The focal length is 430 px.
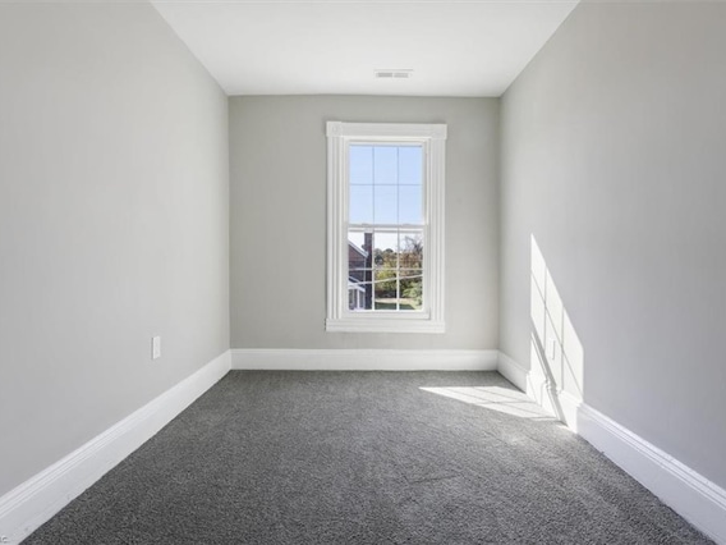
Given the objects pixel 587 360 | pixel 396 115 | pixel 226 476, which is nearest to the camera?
pixel 226 476

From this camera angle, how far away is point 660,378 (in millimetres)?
1768

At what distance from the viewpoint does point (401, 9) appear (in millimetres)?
2503

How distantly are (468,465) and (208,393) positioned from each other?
1.99 meters

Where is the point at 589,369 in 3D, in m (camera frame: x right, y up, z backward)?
(1.22, -0.52, -2.29)

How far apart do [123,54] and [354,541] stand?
7.96 feet

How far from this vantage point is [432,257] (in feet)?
12.6

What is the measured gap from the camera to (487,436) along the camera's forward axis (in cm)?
237

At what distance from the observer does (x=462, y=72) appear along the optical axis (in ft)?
10.9

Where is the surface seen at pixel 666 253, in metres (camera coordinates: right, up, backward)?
(1.25, 0.08, -1.73)

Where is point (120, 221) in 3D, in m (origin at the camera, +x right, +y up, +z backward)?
(-1.19, 0.25, -2.14)

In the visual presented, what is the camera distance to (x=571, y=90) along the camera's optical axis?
98.0 inches

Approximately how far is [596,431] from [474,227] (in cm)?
205

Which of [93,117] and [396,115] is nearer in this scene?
[93,117]

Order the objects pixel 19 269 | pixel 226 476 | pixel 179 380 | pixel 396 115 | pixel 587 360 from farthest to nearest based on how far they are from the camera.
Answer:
1. pixel 396 115
2. pixel 179 380
3. pixel 587 360
4. pixel 226 476
5. pixel 19 269

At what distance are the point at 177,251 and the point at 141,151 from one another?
2.24ft

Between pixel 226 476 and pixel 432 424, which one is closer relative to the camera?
pixel 226 476

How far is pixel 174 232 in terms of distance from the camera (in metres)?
2.75

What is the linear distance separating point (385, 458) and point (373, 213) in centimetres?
231

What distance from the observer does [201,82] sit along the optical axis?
320 centimetres

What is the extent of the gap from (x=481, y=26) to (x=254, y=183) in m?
2.19

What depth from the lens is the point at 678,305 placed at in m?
1.67

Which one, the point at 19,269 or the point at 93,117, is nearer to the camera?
the point at 19,269
